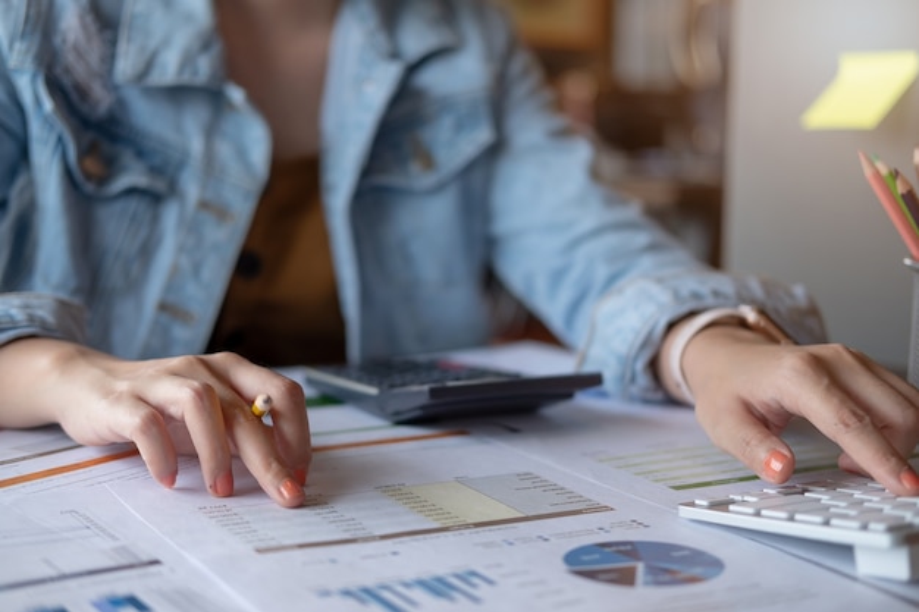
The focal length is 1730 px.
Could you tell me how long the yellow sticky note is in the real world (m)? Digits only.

0.087

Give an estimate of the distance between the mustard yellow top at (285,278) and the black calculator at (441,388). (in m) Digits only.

0.395

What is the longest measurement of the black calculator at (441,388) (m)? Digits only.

0.174

